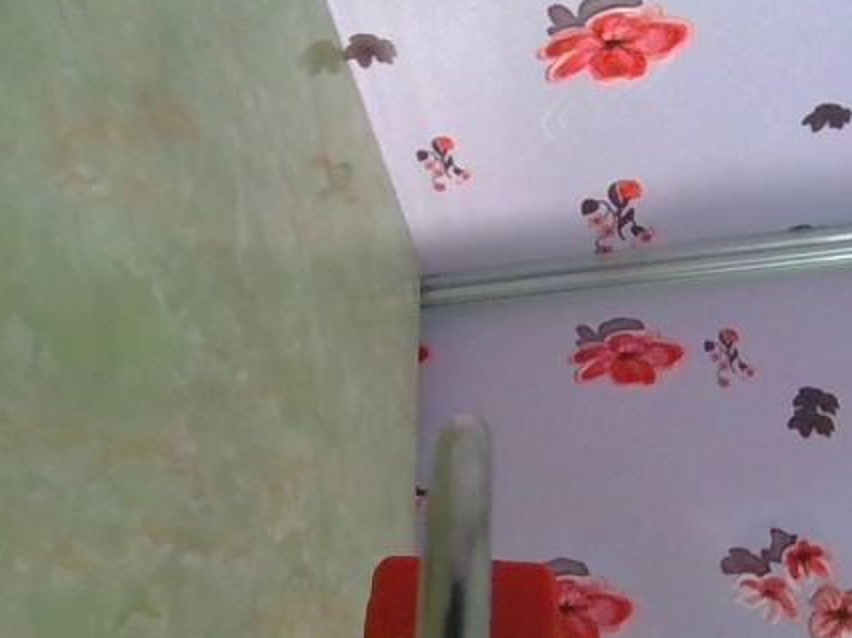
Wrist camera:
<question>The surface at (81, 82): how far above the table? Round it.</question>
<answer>0.00 metres</answer>
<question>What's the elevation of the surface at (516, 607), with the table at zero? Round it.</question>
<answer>0.16 metres</answer>
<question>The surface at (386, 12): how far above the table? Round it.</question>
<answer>0.04 metres</answer>
